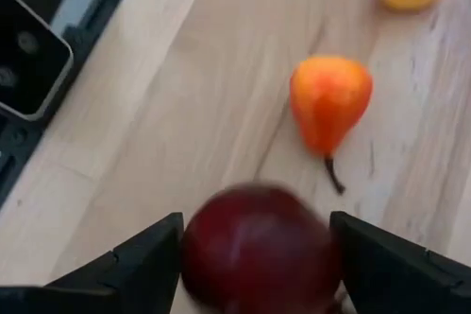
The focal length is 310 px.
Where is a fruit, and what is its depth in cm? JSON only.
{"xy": [260, 270], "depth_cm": 7.5}
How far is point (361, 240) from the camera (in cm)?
8.4
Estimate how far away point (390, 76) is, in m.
0.13
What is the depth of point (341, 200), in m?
0.12
